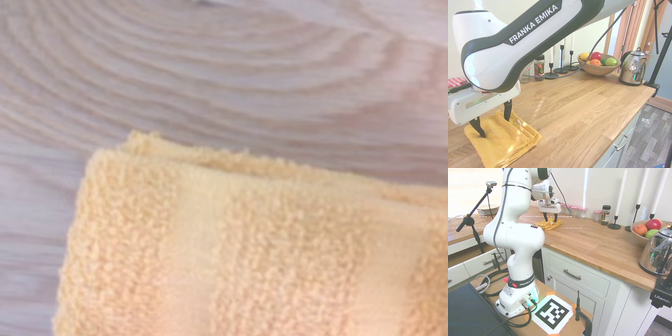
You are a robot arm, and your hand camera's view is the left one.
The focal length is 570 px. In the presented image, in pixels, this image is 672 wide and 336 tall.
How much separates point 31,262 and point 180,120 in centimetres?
5.8

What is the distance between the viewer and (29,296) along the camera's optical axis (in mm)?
162

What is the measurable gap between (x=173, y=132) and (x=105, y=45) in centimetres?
3.3

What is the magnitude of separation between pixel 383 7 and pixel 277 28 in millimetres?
33

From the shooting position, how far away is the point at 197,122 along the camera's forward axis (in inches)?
6.63

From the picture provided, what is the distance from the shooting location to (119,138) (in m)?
0.168

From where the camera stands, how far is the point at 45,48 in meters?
0.170

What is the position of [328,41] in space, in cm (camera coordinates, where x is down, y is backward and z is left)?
(-3.8, -17.1, -3.2)

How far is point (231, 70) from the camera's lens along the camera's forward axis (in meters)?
0.170

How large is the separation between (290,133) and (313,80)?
0.058 ft

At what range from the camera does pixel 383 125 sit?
169mm

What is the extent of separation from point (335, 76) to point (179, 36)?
0.049 meters

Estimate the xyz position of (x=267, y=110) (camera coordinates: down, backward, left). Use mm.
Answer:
(-17, -169, -13)

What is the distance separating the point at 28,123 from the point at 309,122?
8.2 cm

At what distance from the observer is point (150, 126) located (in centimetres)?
16.8

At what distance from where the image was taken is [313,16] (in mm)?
172

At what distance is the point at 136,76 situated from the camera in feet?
0.557

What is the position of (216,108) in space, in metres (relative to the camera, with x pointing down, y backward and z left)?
(-0.018, -0.169, 0.002)
